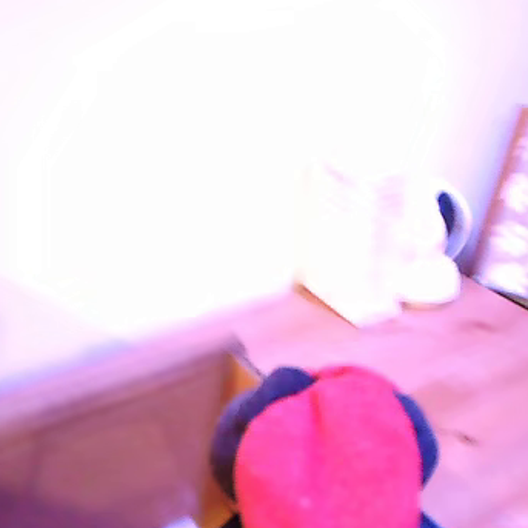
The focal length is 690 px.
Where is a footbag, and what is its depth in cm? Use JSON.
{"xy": [327, 481], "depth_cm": 8.7}
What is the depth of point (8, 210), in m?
0.468
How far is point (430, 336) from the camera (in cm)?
70.7
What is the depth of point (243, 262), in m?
0.607
